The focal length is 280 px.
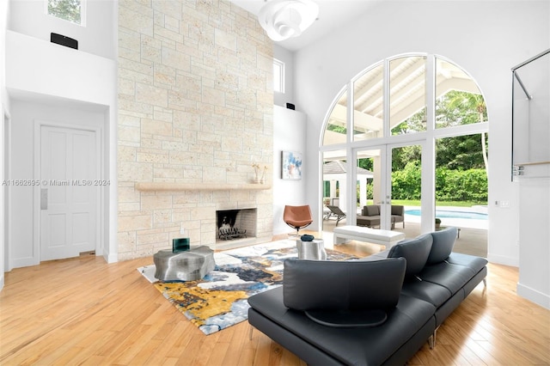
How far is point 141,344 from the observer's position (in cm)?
224

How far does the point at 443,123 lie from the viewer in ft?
17.4

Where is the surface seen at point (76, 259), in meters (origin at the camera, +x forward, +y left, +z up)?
(4.71, 3.38, -1.29)

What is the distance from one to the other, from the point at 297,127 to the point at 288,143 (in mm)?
602

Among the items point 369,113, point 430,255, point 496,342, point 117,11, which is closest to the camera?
point 496,342

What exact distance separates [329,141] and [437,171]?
2.74 metres

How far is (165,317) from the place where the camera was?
8.75ft

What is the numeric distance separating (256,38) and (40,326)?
20.8 feet

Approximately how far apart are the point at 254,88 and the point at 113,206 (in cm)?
386

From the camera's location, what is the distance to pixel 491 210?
4590 millimetres

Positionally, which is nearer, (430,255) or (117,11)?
(430,255)

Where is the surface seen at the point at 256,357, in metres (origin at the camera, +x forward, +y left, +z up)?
(2.05, 0.14, -1.30)

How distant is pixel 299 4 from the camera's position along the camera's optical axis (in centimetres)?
382

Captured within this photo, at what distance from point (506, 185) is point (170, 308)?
516cm

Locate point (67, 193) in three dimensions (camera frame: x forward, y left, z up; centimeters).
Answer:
(473, 354, -18)

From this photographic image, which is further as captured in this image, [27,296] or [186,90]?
[186,90]

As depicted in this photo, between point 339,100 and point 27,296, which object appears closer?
point 27,296

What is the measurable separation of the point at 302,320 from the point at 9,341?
2.43m

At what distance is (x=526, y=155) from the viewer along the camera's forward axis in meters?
3.32

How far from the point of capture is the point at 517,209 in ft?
14.1

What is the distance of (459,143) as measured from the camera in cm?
511

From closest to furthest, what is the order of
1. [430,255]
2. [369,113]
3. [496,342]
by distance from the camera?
1. [496,342]
2. [430,255]
3. [369,113]

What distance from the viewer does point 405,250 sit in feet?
7.62
